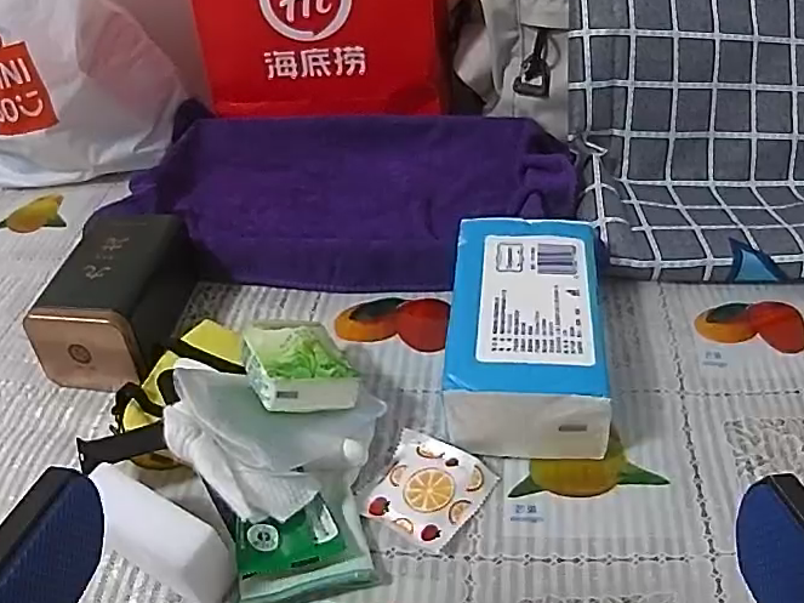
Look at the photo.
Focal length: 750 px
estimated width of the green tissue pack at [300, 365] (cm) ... 6.1
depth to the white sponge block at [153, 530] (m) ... 0.326
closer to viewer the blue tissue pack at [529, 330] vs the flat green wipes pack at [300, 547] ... flat green wipes pack
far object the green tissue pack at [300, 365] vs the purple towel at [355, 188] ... purple towel
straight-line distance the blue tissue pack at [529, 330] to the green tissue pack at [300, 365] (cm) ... 12.8
